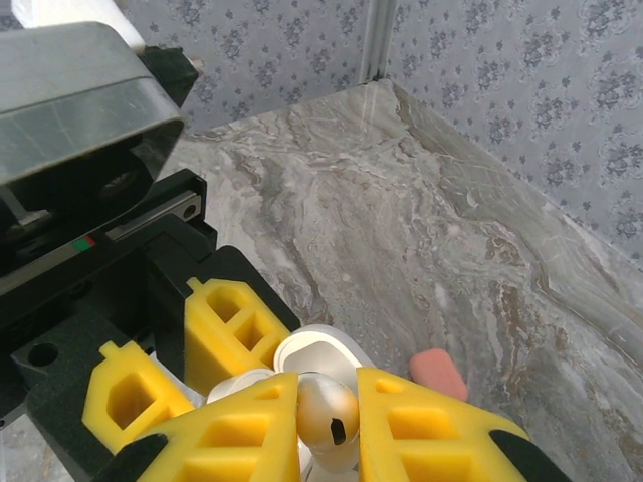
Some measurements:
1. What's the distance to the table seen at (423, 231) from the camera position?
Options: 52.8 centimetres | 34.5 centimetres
52.8 centimetres
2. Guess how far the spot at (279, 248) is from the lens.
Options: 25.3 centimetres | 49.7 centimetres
49.7 centimetres
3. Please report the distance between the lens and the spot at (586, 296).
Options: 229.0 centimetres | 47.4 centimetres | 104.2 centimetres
47.4 centimetres
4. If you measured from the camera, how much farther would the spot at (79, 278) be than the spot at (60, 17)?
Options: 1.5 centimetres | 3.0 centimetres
3.0 centimetres
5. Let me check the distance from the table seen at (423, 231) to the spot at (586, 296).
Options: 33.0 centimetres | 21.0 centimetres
21.0 centimetres
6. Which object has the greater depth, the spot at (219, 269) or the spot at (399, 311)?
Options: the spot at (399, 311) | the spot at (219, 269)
the spot at (399, 311)
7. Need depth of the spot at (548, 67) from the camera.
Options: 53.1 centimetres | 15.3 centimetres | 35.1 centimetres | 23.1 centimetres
53.1 centimetres
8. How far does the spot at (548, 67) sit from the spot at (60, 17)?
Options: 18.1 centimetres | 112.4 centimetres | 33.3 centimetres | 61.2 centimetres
61.2 centimetres
